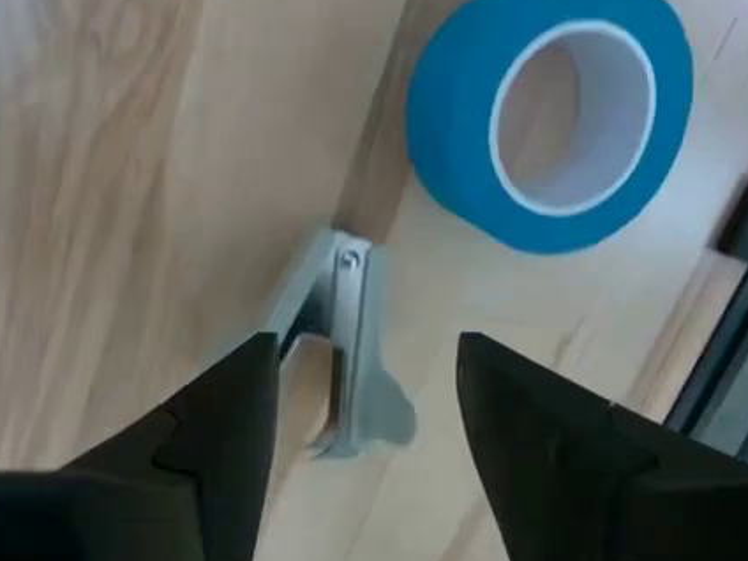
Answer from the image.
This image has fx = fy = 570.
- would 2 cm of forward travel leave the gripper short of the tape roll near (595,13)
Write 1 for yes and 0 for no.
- 1
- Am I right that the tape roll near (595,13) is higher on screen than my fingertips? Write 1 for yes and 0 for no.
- 1
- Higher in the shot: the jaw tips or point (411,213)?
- point (411,213)
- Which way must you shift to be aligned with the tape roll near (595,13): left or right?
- right
